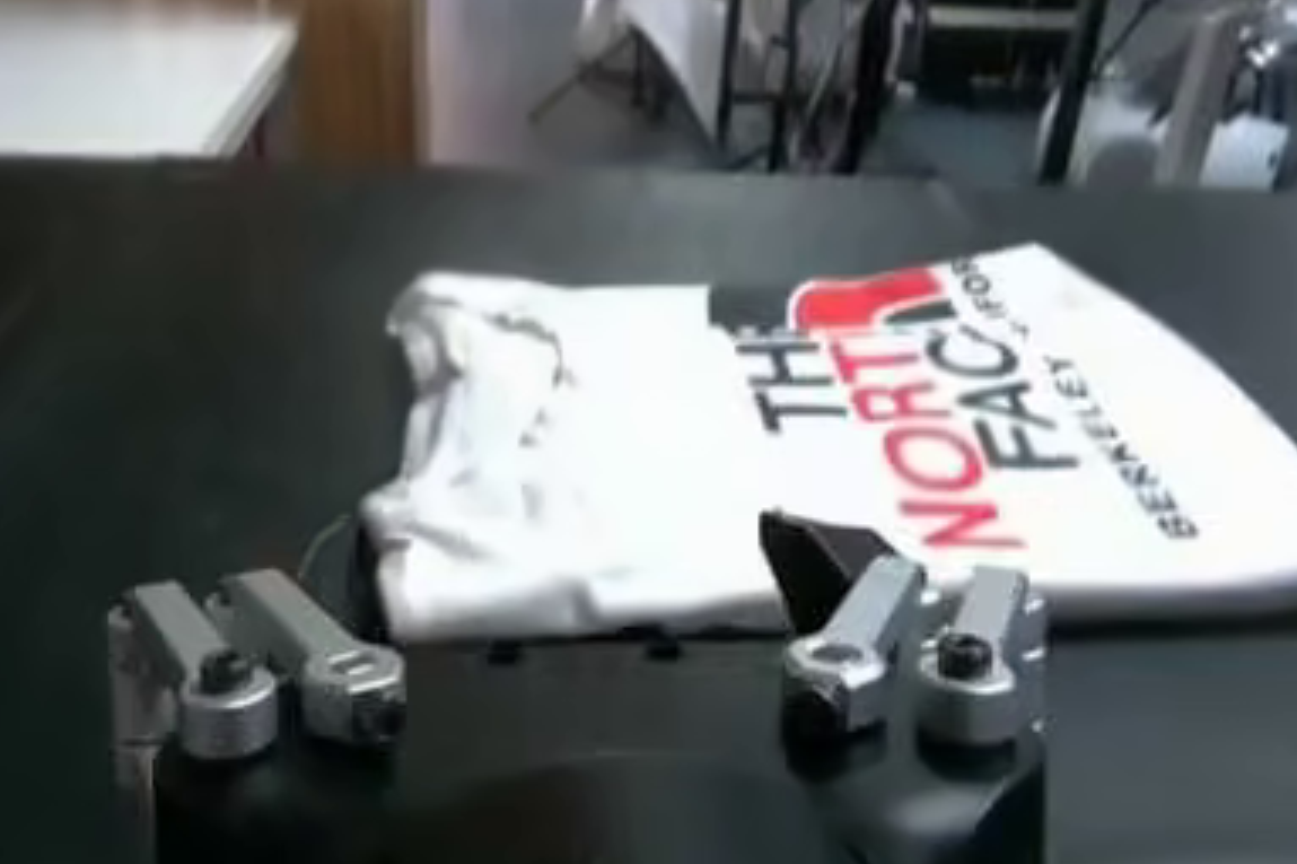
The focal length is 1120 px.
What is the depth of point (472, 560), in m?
0.36
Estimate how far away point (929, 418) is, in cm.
42.6
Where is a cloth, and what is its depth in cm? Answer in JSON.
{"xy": [956, 404], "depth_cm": 43.4}
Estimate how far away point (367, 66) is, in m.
1.22
